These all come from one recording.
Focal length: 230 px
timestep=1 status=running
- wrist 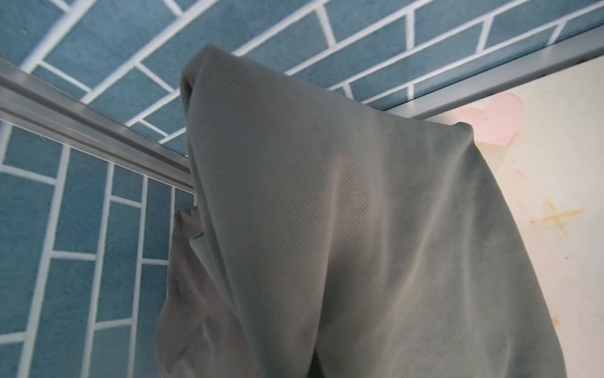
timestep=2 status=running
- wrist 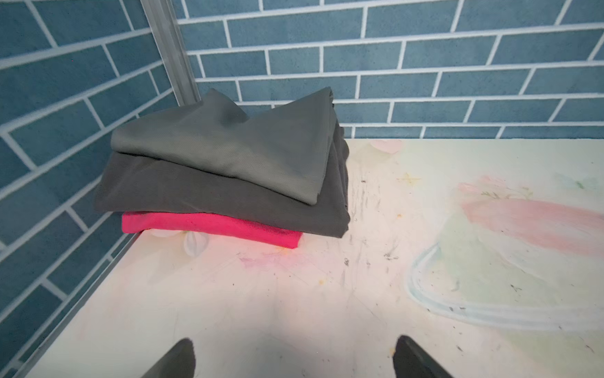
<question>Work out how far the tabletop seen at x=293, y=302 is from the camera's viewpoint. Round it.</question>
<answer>20 cm, roughly.</answer>
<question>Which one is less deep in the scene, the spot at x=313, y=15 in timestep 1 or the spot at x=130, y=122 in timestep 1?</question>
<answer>The spot at x=313, y=15 in timestep 1 is closer to the camera.</answer>
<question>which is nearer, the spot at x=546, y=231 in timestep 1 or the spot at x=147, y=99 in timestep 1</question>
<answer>The spot at x=546, y=231 in timestep 1 is in front.</answer>
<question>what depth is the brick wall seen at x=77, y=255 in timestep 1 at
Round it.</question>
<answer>Close to 22 cm.</answer>
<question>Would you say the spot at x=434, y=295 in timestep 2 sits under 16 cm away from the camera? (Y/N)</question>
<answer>N.</answer>
